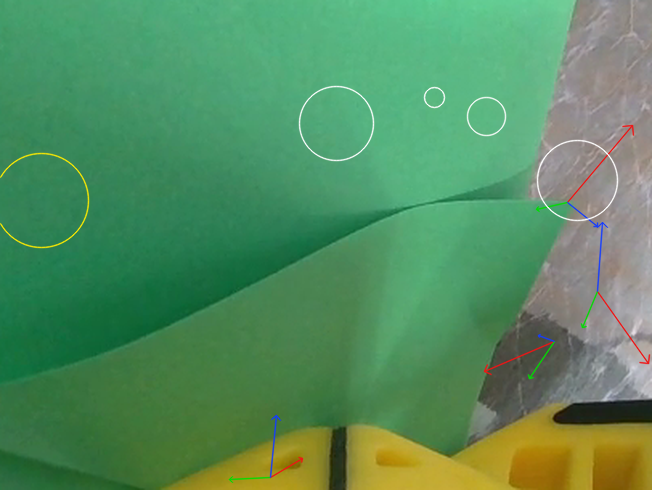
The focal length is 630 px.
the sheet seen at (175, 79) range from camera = 5 centimeters.
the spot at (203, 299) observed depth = 7 centimeters.
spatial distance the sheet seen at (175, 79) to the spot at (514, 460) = 9 centimeters.
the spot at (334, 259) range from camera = 8 centimeters.
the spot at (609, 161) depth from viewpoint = 12 centimeters.
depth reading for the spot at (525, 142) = 10 centimeters.
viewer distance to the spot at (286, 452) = 8 centimeters.
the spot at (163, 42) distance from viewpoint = 5 centimeters.
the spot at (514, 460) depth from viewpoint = 11 centimeters.
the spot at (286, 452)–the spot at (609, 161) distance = 9 centimeters.
